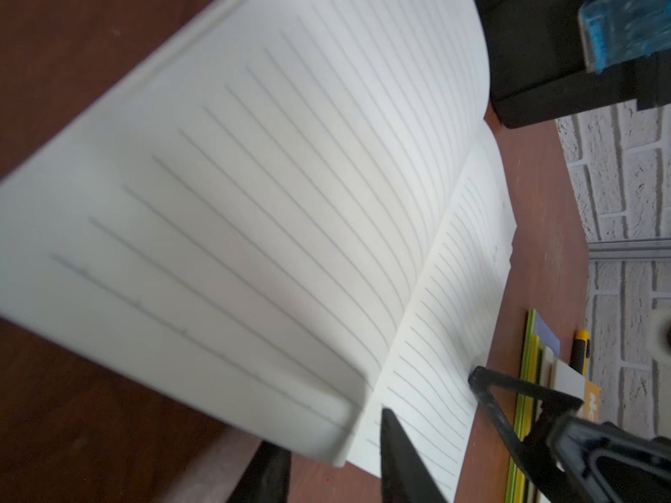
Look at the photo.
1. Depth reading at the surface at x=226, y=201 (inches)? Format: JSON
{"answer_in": 3.1}
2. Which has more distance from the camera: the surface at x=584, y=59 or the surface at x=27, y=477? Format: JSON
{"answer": "surface at x=584, y=59"}
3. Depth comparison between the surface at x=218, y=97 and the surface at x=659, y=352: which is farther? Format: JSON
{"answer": "surface at x=659, y=352"}
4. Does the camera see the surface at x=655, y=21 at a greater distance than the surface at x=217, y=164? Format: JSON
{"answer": true}
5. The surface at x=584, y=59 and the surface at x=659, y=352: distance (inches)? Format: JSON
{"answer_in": 7.3}
